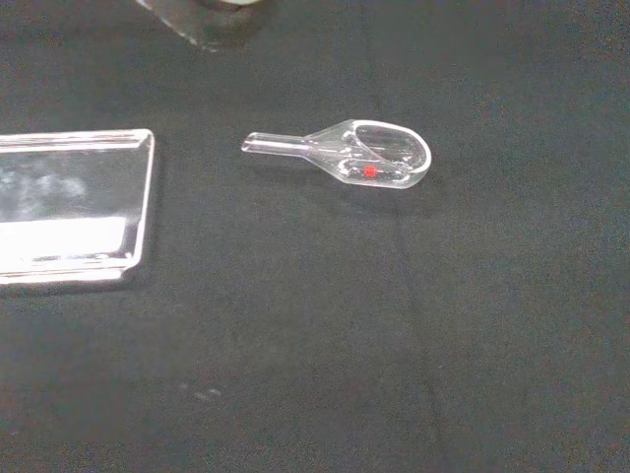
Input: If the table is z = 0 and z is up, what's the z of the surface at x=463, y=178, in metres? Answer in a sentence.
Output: Measured up from the table, the surface at x=463, y=178 is at 0.000 m.
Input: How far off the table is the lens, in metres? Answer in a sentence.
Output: The lens's height over the table is 0.265 m.
